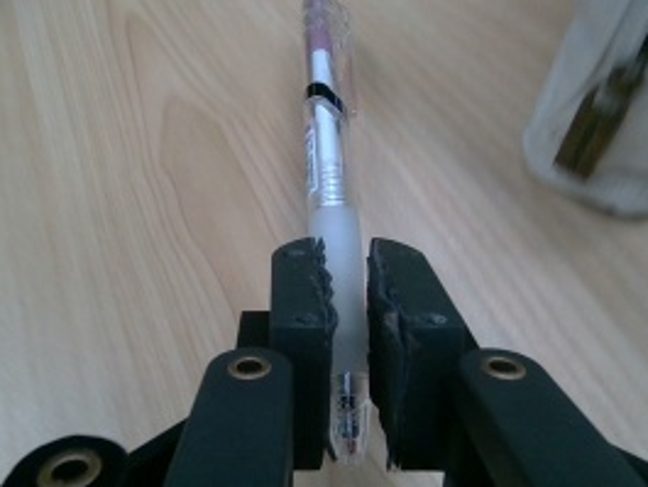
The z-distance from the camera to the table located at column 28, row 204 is 17 centimeters.
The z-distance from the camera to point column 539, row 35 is 19 centimeters.
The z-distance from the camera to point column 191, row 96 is 19 centimeters.
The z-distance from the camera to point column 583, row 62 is 12 centimeters.
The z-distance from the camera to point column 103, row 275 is 15 centimeters.
